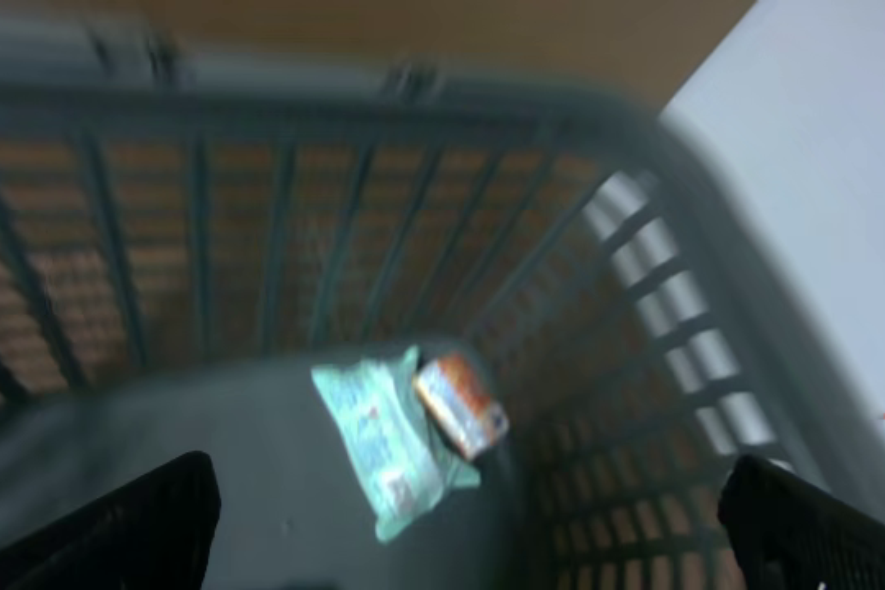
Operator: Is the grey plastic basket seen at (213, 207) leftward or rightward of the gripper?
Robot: Left, I think.
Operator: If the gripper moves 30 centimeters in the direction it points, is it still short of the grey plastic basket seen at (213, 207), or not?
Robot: No.
